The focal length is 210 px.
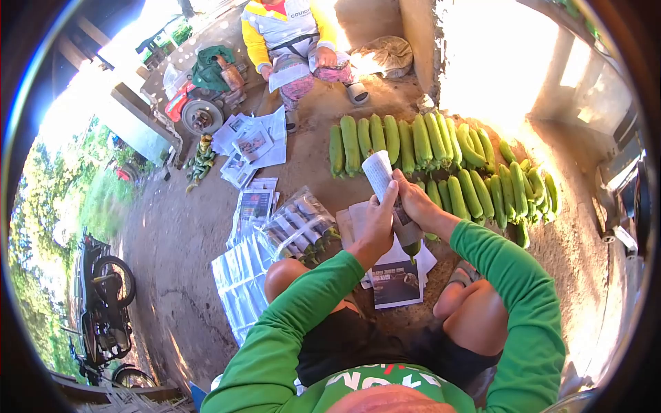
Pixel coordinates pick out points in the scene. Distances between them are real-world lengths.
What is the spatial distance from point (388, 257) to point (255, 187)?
2.439ft

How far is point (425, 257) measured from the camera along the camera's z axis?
2.416 feet

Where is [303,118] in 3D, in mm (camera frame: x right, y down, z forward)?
(-153, -530, 1138)

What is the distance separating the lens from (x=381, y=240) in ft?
1.279

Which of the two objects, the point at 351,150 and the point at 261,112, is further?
the point at 261,112

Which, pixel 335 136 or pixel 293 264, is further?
pixel 335 136

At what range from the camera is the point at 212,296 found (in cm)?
97.3

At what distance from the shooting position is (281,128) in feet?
3.666

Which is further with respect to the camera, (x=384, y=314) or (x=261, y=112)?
(x=261, y=112)

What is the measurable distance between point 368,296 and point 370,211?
1.598 ft

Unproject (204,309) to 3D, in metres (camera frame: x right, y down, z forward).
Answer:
(-0.740, 0.577, 0.983)

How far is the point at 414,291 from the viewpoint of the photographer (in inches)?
28.52

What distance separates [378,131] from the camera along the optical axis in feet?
2.756

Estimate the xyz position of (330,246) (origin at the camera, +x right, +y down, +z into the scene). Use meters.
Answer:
(-0.001, 0.142, 0.844)

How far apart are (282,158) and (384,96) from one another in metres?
0.659

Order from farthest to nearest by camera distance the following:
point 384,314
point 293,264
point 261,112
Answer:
point 261,112 → point 384,314 → point 293,264

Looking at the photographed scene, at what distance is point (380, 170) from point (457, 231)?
19.5cm

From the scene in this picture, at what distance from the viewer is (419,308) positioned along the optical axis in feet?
2.302

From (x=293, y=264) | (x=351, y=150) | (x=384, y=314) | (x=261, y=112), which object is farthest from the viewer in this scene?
(x=261, y=112)

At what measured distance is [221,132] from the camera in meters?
1.291

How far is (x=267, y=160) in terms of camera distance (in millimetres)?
1080

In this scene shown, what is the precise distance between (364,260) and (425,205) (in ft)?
0.510

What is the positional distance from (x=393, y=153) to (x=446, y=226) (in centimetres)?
53.8
